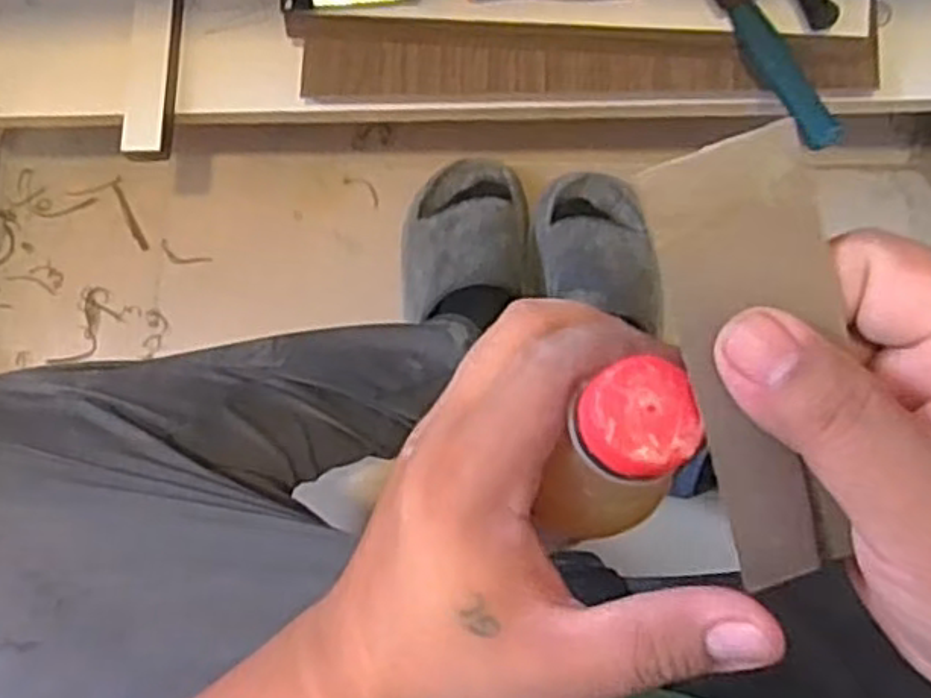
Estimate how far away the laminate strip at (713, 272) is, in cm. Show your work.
Edge pixels: (710, 144), (808, 574)
Actual size ~ 11.0 cm
Size in pixels = sqrt((808 - 710)**2 + (574 - 144)**2) = 441 px
Focal length ~ 890 px
Distance = focal length * actual size / size in pixels = 890 * 11.0 / 441 = 22.2 cm
